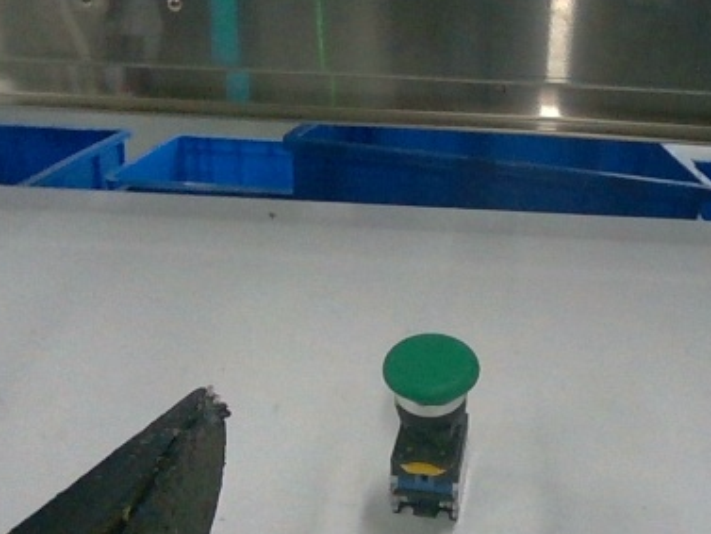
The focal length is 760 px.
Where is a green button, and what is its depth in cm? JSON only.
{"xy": [430, 419], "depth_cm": 29.9}
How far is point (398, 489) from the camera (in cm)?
31.4
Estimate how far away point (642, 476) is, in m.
0.35
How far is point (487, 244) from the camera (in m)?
0.53
